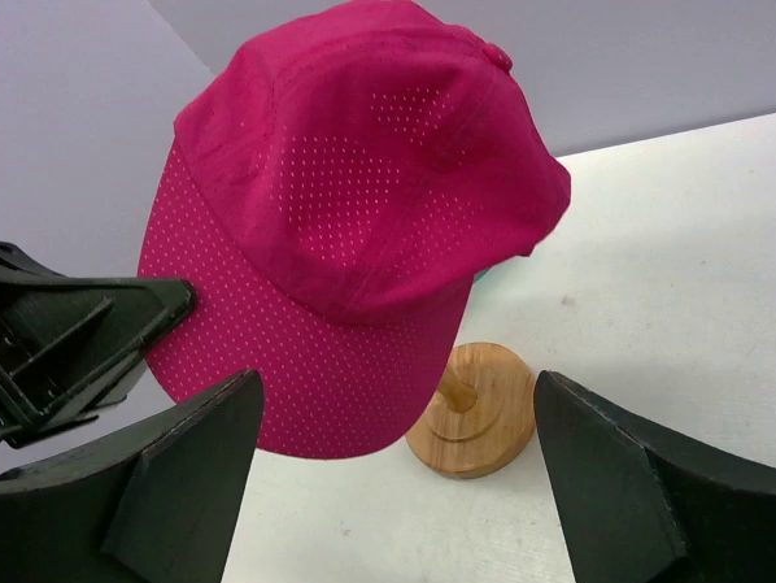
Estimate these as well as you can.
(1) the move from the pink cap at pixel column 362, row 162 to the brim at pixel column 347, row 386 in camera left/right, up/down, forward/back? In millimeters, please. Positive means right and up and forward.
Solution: (-9, -95, 30)
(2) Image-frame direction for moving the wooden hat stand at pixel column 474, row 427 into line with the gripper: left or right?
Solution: left
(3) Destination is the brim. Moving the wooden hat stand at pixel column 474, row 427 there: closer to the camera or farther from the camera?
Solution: closer
